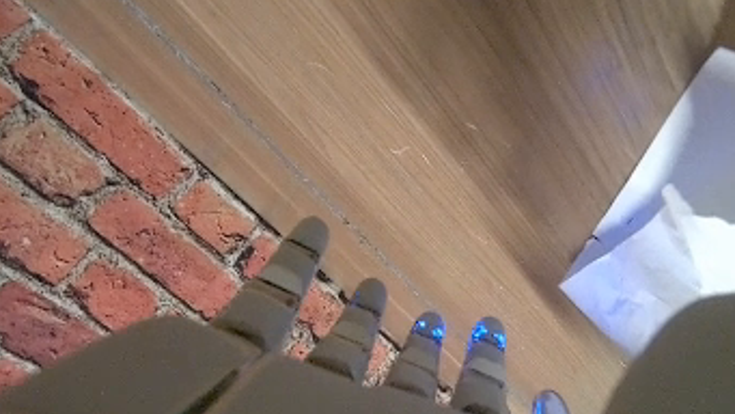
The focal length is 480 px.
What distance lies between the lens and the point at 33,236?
579mm

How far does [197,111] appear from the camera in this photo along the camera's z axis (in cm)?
48.6

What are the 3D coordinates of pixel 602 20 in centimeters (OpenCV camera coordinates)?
(6.8, -4.9, 13.6)

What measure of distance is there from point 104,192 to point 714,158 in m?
0.615

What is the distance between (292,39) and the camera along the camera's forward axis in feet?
0.888

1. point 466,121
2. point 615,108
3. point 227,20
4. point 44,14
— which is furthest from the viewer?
point 44,14

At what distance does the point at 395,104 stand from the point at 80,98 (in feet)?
1.580

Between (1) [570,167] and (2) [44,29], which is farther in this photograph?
(2) [44,29]

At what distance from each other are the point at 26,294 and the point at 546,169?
0.583 metres

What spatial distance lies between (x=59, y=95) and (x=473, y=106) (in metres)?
0.539

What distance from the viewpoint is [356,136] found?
304mm

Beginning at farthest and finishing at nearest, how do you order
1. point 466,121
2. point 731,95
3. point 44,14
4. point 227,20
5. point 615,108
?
point 44,14, point 227,20, point 466,121, point 615,108, point 731,95

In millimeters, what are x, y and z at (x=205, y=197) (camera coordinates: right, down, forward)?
(-195, -6, 651)

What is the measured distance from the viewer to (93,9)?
44.6cm

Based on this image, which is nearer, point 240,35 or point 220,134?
point 240,35

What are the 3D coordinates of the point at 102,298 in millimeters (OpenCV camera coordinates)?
(-297, 102, 602)

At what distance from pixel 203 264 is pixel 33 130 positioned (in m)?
0.208

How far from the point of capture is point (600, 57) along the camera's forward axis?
0.144m

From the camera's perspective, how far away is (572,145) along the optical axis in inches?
7.06

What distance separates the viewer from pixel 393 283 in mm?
505

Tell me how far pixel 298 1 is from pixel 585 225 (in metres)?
0.162

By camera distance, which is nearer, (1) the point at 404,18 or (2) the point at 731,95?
(2) the point at 731,95

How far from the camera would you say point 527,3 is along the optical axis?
0.150m
